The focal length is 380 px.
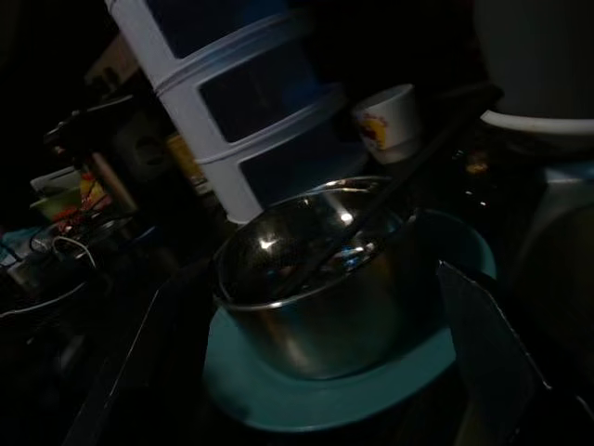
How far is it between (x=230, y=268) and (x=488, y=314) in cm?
19.8

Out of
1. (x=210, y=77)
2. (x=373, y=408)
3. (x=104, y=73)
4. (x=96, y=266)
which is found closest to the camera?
(x=373, y=408)

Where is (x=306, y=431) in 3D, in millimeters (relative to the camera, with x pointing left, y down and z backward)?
(-5, 105, -182)

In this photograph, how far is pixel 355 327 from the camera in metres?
0.203

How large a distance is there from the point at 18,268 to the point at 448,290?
36.19 inches

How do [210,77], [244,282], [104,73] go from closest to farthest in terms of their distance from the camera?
1. [244,282]
2. [210,77]
3. [104,73]

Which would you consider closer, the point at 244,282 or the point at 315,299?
the point at 315,299

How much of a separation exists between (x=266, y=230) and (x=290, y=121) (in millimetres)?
197

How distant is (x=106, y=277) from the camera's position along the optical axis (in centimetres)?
67.1

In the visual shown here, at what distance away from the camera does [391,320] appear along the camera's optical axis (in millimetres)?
209

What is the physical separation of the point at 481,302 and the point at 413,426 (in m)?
0.143

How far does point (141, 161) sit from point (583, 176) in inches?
28.52

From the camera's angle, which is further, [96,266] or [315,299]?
[96,266]

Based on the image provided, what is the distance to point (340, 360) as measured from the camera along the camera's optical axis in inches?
8.29

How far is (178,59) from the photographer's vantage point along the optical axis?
1.376 feet

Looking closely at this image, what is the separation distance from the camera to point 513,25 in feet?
0.991

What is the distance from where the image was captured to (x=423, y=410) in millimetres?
199

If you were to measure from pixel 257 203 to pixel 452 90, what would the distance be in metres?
0.294

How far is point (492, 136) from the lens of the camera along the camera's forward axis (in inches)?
16.65

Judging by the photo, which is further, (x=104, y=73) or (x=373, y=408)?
(x=104, y=73)

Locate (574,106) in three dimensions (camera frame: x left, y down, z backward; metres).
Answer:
(-0.229, -0.090, -0.306)

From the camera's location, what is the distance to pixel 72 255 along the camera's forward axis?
2.420 feet

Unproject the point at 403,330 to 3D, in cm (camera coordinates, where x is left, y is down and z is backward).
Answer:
(-6.2, 6.5, -21.5)
